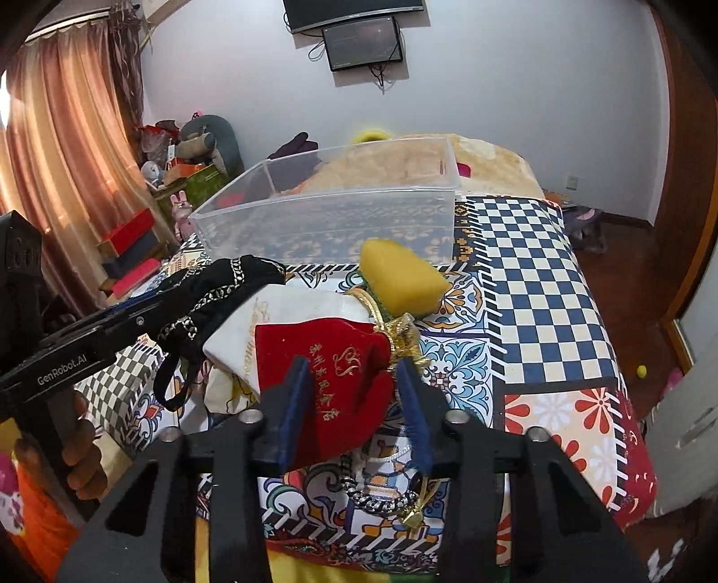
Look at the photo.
- Need to know the nearer one: the spot at column 414, row 492 or the spot at column 563, row 138. Format: JSON
- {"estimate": "spot at column 414, row 492"}
- I'd like the distance from the camera to the spot at column 460, row 345. In centimetres, please. Format: JSON
- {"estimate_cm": 16.7}
- Which sits in front relative to the camera, the spot at column 235, row 163 or the spot at column 393, row 309? Format: JSON
- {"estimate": "spot at column 393, row 309"}
- How far is the spot at column 408, row 110 from where the picture was taken? In centimetres, please. Format: JSON
- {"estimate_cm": 127.6}
- I want to know how far the spot at column 411, row 220 is from the camera. In centimetres, please. Format: JSON
- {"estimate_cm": 19.7}
